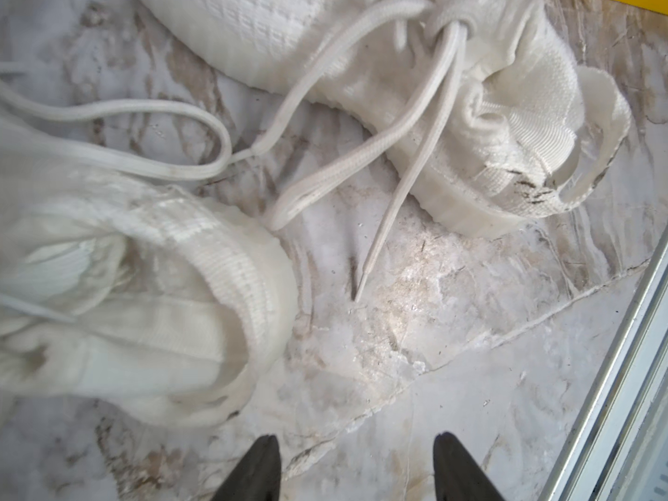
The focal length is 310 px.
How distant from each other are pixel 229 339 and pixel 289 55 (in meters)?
0.10

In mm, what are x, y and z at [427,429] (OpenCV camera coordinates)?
(58, 103, 183)

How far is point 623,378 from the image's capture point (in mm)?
215

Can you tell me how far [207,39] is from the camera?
0.13 m

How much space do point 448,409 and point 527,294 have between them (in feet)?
0.28

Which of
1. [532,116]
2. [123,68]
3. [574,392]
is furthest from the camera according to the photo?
[574,392]

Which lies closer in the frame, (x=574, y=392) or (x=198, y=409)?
(x=198, y=409)

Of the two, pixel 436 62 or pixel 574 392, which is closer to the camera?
pixel 436 62

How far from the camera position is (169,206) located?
0.10 m

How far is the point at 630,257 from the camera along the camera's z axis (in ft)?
0.69

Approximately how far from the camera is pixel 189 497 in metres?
0.16

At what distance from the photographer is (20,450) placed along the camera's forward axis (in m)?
0.14

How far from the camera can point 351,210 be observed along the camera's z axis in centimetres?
16.8

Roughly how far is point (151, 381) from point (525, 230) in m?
0.20

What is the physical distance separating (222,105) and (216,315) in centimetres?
10.0

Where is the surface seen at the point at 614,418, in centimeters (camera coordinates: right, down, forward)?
(21.2, 11.8, 21.4)

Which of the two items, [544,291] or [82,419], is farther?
[544,291]

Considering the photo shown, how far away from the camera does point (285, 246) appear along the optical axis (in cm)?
16.2

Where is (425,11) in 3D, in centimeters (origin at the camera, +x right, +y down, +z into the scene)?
(3.0, -7.2, 10.6)

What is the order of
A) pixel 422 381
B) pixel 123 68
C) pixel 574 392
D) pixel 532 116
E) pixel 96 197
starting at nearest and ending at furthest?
1. pixel 96 197
2. pixel 532 116
3. pixel 123 68
4. pixel 422 381
5. pixel 574 392

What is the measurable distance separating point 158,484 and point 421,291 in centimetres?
16.2

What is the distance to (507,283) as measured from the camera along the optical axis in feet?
0.62

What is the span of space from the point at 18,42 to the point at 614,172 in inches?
12.63
